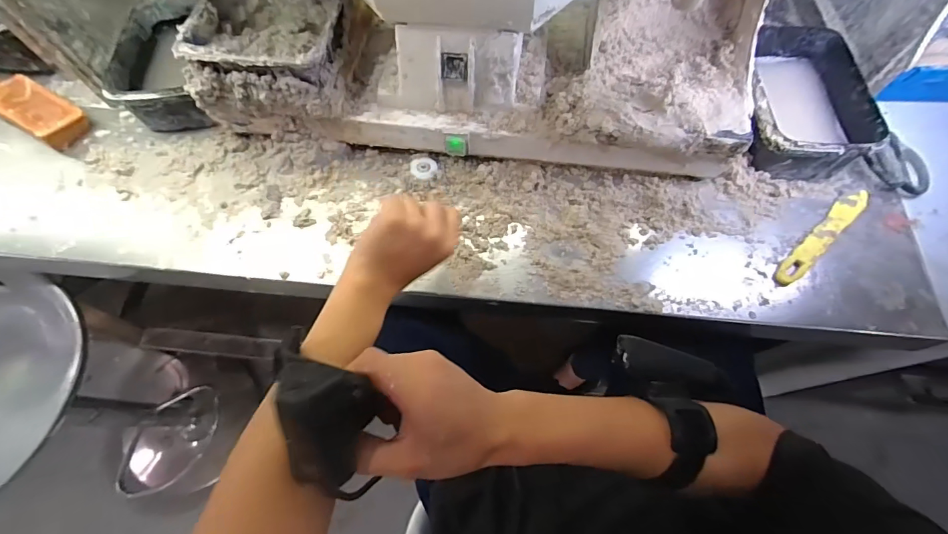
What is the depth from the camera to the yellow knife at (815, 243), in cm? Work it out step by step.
Edge pixels: (864, 190), (777, 284)
Actual span across the view: about 14.8 cm
Span in the image = sqrt((864 - 777)^2 + (284 - 190)^2) = 128 px
Focal length: about 430 px
Distance = focal length * actual span / span in the image = 430 * 14.8 / 128 = 49.7 cm
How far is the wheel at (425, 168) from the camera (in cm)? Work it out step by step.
Edge pixels: (409, 168), (438, 168)
Actual span across the view: about 3.5 cm
Span in the image = 438 - 409 = 29 px
Distance = focal length * actual span / span in the image = 430 * 3.5 / 29 = 51.9 cm
